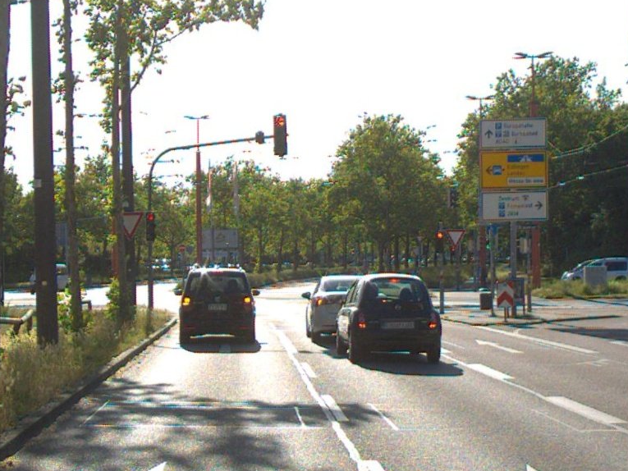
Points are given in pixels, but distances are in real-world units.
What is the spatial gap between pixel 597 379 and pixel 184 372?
21.3 ft

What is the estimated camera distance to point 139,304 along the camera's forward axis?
115 feet

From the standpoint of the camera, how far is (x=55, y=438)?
12.3 metres

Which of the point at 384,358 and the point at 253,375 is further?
the point at 384,358

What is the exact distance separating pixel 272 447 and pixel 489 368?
35.2 ft

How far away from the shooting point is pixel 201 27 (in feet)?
105

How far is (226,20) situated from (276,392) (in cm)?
1713

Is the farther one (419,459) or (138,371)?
(138,371)

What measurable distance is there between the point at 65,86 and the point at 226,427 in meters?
12.2

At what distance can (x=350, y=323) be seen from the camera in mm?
24048

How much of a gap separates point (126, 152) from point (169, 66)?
114 inches

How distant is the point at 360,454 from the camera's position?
11735 millimetres

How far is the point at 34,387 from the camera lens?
1528 cm

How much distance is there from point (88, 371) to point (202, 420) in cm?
466

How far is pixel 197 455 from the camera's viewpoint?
11.4 m

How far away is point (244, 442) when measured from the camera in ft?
39.8

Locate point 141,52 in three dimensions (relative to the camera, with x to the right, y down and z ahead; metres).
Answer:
(-4.40, -4.44, 33.90)

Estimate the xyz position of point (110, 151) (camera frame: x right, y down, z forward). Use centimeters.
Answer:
(-518, -204, 3366)

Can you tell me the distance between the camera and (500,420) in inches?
571

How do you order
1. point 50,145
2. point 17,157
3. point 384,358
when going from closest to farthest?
point 17,157 → point 50,145 → point 384,358

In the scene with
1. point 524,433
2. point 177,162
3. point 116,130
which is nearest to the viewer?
point 524,433

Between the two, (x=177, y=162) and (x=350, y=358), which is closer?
(x=350, y=358)

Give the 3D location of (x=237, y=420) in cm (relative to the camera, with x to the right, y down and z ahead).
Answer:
(-83, 191, 1430)
